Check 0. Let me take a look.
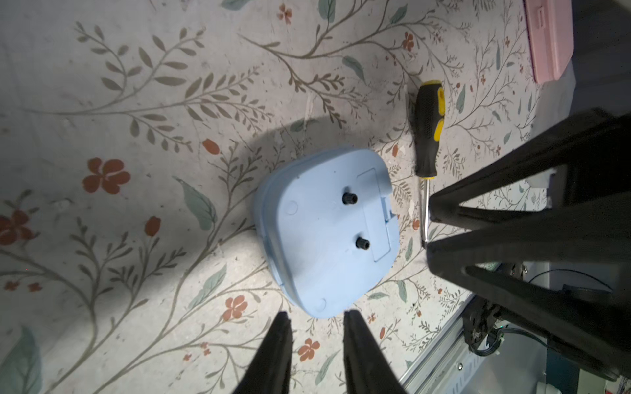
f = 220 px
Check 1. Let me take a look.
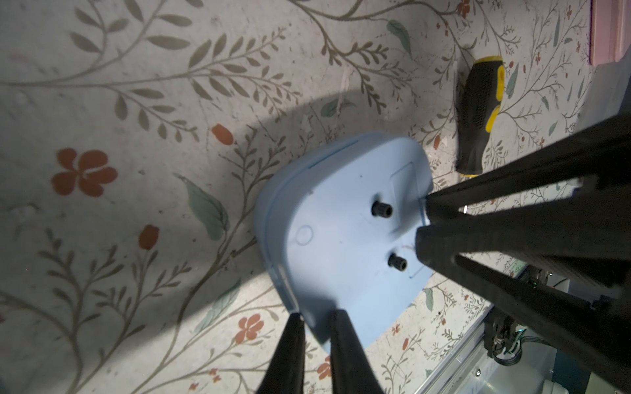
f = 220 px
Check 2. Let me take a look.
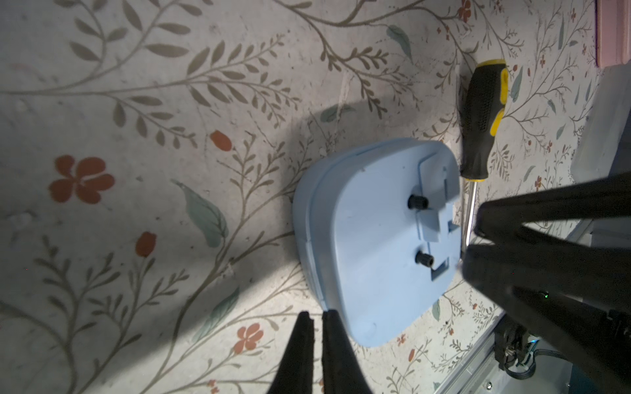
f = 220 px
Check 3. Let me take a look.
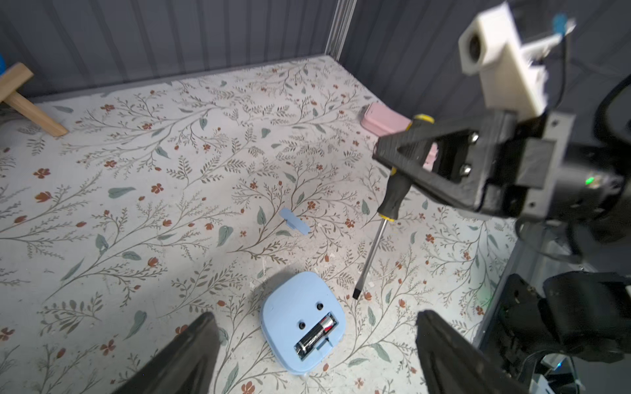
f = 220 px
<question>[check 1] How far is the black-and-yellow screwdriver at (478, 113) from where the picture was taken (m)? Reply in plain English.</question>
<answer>Maybe 0.166 m.</answer>
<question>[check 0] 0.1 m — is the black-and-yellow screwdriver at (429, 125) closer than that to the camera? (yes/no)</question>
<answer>no</answer>
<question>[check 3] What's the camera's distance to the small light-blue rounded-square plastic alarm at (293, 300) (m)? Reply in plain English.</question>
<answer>I'd estimate 0.265 m.</answer>
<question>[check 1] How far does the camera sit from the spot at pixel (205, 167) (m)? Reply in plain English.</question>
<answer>Close to 0.094 m.</answer>
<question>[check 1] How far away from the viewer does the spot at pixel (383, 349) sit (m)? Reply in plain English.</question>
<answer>It's 0.181 m away.</answer>
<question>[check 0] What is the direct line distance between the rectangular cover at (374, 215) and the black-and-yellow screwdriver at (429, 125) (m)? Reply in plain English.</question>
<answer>~0.112 m</answer>
